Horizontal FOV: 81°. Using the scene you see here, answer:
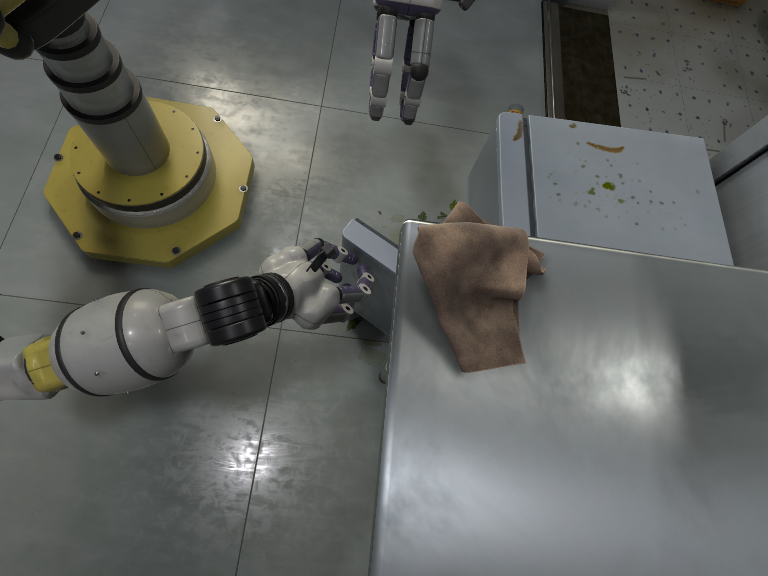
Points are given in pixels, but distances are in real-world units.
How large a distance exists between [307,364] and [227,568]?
0.52 metres

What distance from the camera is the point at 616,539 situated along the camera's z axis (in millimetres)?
455

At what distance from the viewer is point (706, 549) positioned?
46.3 centimetres

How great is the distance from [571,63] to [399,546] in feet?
6.37

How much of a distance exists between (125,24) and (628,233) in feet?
5.88

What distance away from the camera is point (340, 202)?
1.46 meters

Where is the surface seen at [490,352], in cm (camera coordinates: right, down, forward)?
(11.9, 7.2, 50.1)

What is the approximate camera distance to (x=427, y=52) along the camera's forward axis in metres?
0.71

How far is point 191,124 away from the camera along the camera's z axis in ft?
4.28

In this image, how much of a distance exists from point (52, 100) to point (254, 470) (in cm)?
134.9

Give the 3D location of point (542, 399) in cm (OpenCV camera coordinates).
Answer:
(17.6, 12.4, 49.6)

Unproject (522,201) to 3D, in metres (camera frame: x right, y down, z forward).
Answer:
(0.235, -0.147, 0.758)

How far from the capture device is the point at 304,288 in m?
0.74

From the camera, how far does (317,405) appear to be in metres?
1.23

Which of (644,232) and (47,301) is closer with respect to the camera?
(644,232)

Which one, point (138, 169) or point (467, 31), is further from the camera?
point (467, 31)

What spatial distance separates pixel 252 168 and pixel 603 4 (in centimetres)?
166.9

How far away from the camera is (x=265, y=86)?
157.9cm

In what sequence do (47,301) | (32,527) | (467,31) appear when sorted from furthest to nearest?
(467,31)
(47,301)
(32,527)

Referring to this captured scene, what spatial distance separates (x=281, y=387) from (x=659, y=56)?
2015 mm

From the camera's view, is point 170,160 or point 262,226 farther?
point 262,226

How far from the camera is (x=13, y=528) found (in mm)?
1055

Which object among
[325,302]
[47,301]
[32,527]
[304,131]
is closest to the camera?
[325,302]
